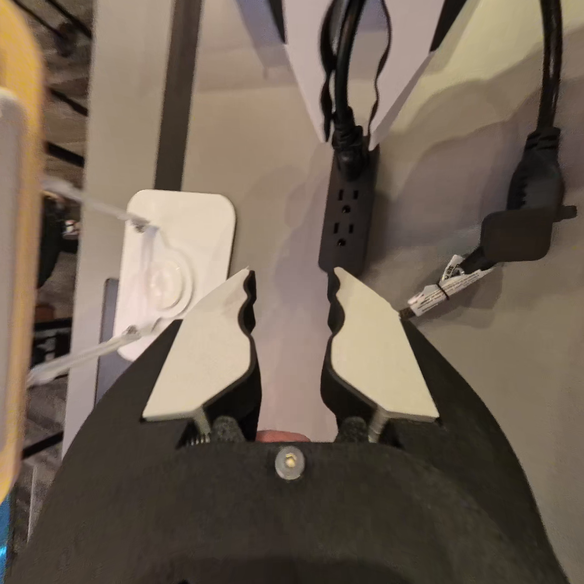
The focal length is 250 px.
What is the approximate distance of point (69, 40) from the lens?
77.15 inches

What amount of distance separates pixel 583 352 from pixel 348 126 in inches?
9.28

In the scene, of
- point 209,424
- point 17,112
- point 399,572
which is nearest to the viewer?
point 399,572

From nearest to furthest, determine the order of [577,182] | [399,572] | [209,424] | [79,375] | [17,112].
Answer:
[399,572]
[209,424]
[17,112]
[577,182]
[79,375]

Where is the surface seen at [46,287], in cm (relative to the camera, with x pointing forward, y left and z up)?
(214.8, 215.5, 4.1)

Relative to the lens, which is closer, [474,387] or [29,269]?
[29,269]

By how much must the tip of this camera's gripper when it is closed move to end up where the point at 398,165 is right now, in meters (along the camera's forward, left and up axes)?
(0.077, -0.095, 0.102)

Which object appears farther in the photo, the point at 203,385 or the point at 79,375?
the point at 79,375

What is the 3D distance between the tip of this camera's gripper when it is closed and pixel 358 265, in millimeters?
87

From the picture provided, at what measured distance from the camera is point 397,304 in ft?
0.731

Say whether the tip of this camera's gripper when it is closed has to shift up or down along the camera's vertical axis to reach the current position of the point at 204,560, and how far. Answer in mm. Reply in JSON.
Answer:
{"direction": "down", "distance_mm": 52}

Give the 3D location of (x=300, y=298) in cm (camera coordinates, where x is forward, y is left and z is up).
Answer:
(25.3, -0.9, -0.7)

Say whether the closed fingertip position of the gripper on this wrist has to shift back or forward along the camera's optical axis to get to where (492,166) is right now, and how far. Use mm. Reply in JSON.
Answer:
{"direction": "forward", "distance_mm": 54}

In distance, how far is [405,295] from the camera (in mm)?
220

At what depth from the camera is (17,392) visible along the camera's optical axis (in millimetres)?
155

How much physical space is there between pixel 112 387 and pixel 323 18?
17.6 cm

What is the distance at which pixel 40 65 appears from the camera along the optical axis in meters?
0.142

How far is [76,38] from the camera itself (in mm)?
1959

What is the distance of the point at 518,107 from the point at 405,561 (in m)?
0.287

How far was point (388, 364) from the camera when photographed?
7.4 cm

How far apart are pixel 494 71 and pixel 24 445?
380.4 cm

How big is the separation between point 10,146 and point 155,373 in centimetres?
16.3

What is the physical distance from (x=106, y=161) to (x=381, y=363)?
1.461ft

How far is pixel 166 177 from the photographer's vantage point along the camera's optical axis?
1.013ft

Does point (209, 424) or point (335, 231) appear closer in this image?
point (209, 424)

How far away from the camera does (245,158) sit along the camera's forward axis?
0.889 ft

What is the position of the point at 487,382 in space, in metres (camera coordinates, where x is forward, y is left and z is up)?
(0.200, -0.160, -0.074)
